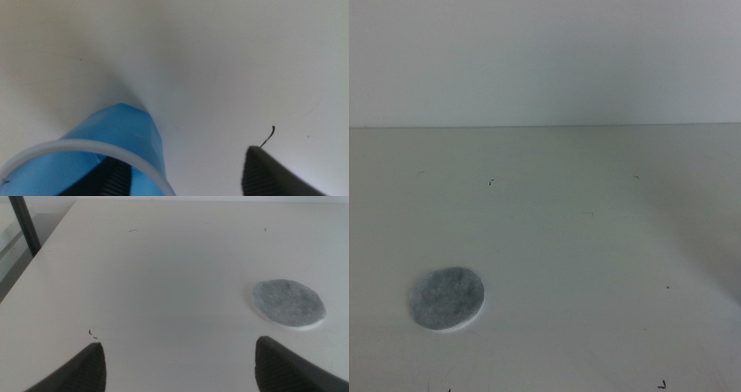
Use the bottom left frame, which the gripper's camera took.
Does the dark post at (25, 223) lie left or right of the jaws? left
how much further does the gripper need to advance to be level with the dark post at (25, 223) 295 millimeters
